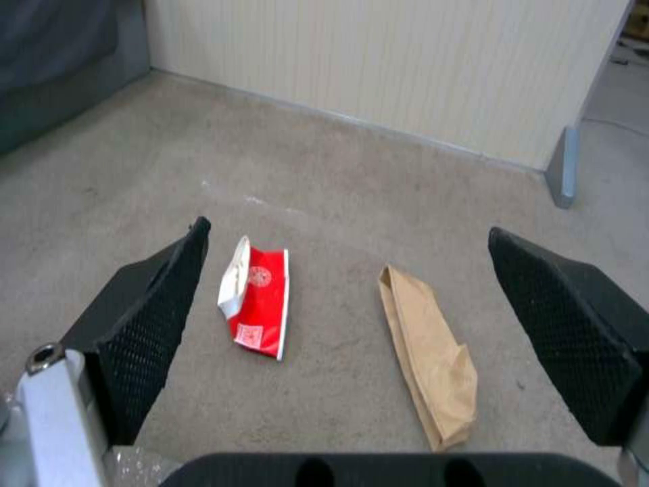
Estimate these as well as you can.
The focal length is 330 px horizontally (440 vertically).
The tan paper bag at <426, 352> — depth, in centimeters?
43.9 centimeters
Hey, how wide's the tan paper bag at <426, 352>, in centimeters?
7.9 centimeters
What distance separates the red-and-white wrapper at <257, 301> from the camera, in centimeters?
49.2 centimeters
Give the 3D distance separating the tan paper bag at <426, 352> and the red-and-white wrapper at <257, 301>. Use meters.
0.247 meters
